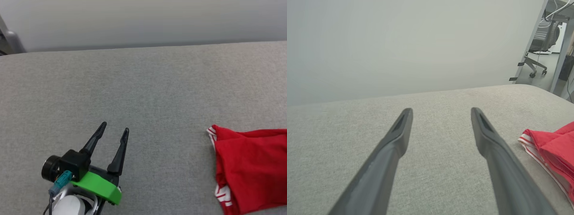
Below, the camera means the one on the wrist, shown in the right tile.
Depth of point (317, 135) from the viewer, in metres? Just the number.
0.260
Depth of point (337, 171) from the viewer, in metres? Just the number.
0.206
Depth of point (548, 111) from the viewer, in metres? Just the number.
0.401
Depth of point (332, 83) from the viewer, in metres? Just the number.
0.562
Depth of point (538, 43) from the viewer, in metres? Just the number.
1.679
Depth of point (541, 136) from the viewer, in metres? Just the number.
0.259
